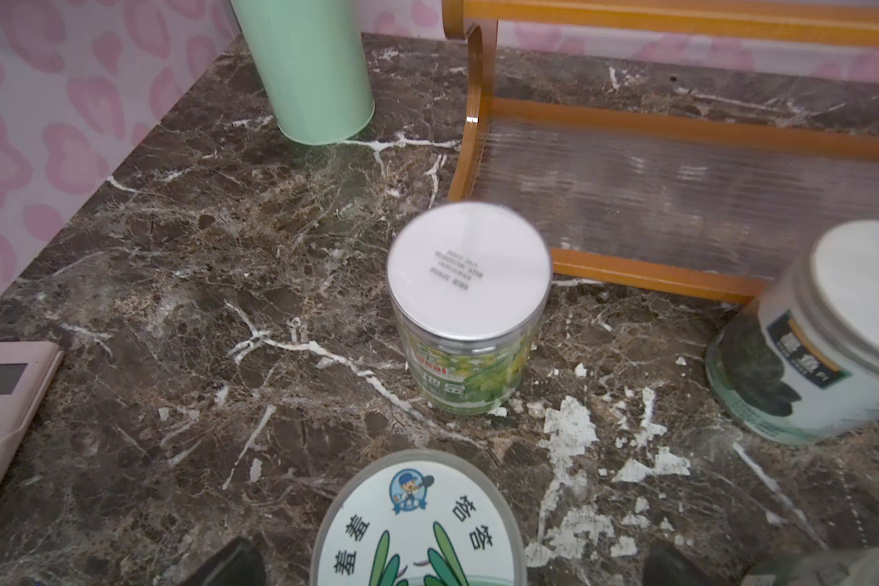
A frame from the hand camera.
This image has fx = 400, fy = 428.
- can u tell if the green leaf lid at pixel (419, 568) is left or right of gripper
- Left.
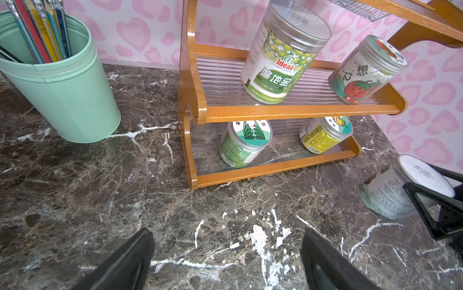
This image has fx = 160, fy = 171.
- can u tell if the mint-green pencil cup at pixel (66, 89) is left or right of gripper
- Left.
